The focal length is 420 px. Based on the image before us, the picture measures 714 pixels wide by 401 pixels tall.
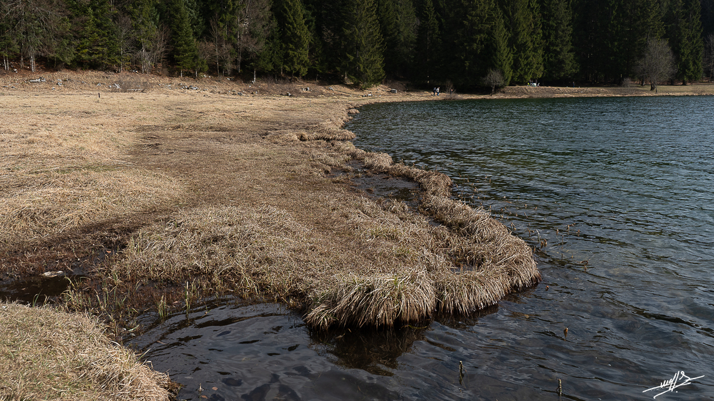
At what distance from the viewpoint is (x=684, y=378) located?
16.9 feet

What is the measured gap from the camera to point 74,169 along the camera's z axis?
1303cm

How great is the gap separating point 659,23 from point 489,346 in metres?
98.2

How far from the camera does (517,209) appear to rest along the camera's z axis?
11.8 meters

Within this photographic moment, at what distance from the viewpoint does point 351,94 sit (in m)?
68.8

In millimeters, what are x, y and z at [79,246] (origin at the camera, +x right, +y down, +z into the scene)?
(-5364, 880, 8102)

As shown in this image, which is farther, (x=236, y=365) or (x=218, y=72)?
(x=218, y=72)

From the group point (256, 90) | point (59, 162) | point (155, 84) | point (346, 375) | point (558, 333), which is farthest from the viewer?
point (256, 90)

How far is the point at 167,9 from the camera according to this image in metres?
60.5

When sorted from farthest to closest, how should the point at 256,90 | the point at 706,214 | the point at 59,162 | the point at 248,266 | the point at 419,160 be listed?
the point at 256,90 → the point at 419,160 → the point at 59,162 → the point at 706,214 → the point at 248,266

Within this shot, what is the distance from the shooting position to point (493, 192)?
1351 cm

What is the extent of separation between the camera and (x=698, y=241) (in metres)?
9.31

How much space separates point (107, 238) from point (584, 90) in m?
82.1

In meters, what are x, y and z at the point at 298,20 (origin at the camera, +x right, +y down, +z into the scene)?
(-9.75, -29.96, 69.69)

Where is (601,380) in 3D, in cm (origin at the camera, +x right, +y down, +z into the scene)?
(294, 216, 504)

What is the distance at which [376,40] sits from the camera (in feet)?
254

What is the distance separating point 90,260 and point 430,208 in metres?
7.72

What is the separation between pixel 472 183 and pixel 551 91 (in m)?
69.6

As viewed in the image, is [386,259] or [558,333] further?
[386,259]

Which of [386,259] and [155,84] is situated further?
[155,84]

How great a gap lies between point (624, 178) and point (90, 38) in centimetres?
5830

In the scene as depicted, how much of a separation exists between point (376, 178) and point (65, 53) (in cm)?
5049

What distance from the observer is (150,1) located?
5672cm
